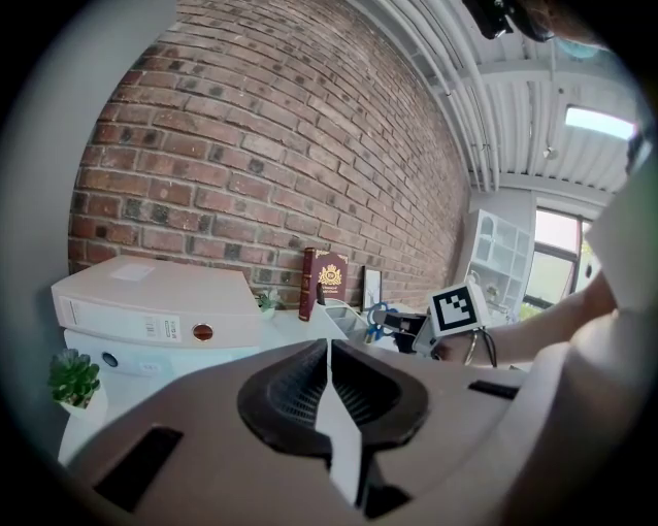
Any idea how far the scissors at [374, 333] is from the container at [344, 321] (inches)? 4 in.
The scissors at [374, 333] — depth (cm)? 30 cm.
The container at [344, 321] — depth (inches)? 15 in.
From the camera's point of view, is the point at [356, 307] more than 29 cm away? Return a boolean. True
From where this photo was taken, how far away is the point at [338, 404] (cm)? 21 cm.
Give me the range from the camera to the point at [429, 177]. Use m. 0.93 m.
